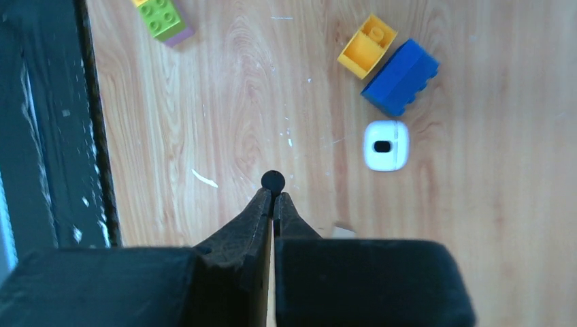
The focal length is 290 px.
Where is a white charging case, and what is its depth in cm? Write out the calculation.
Pixel: (385, 146)
Edge pixels: (386, 120), (386, 171)
Apparent size = 171 − 120 = 51 px
True size ≈ 5.2 cm
Distance = focal length × true size ÷ apparent size = 290 × 5.2 ÷ 51 = 29.6 cm
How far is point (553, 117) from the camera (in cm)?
31.0
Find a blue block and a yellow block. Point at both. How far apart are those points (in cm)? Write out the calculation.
Blue block: at (411, 66), depth ≈ 27.9 cm
Yellow block: at (369, 43), depth ≈ 26.2 cm
Gap across the image ≈ 4.8 cm
Depth gap = 27.9 − 26.2 = 1.7 cm
Straight-line distance = √(gap across the image² + depth gap²) = √(4.8² + 1.7²) = 5.1 cm
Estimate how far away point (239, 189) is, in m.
0.336
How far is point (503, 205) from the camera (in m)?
0.325
